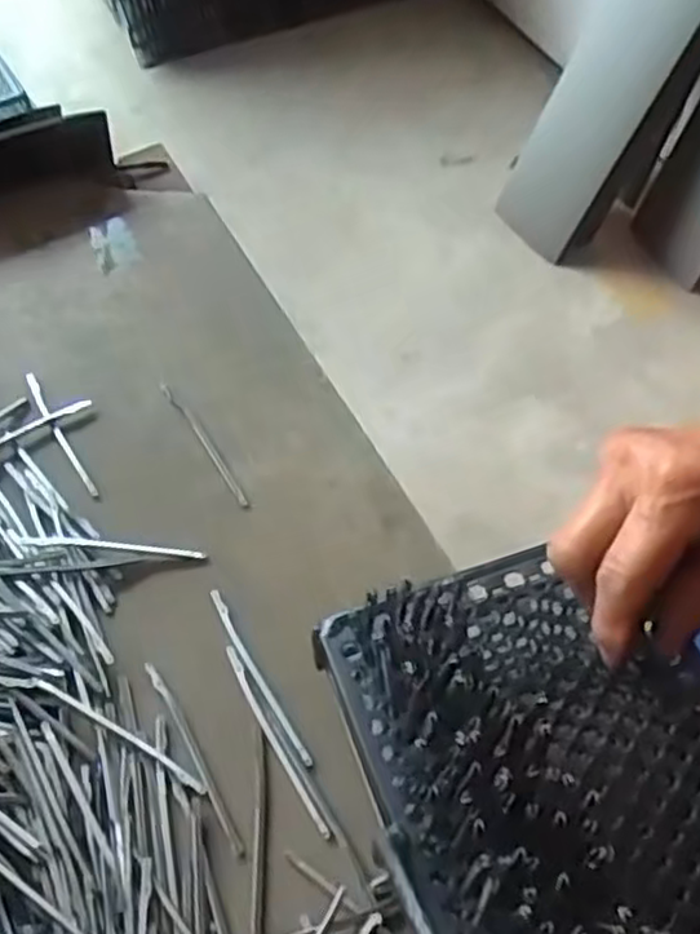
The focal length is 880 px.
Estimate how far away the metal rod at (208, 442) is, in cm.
54.3
